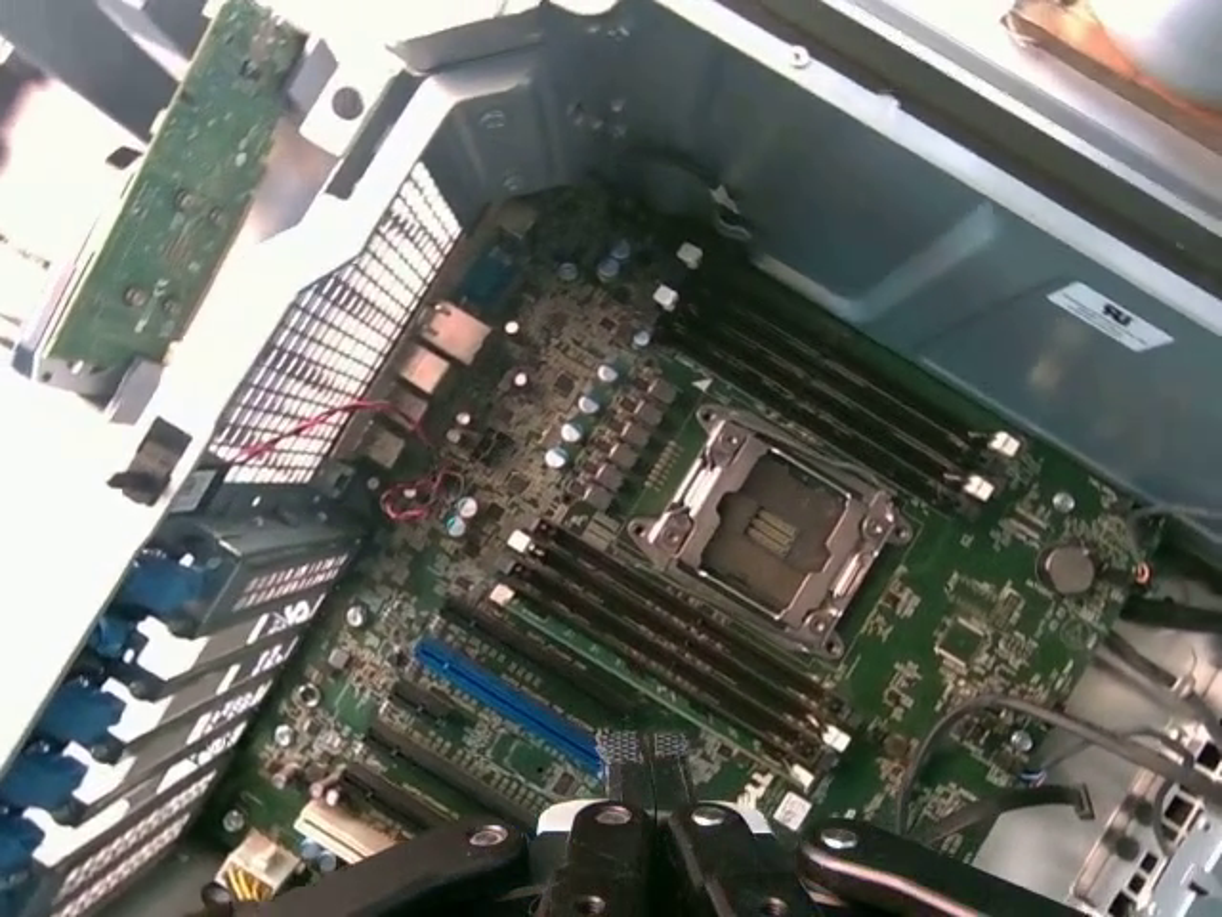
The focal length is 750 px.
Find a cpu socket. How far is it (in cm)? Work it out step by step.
Location: (770, 520)
Opposite edges: (685, 476), (864, 576)
Size in pixels = sqrt((864 - 685)**2 + (576 - 476)**2) = 205 px
Actual size ~ 8.4 cm
Depth = focal length * actual size / size in pixels = 750 * 8.4 / 205 = 30.7 cm
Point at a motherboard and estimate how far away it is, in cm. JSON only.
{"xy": [690, 514], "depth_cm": 30.8}
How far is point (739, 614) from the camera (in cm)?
31.0
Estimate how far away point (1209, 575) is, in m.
0.323
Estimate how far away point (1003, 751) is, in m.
0.309
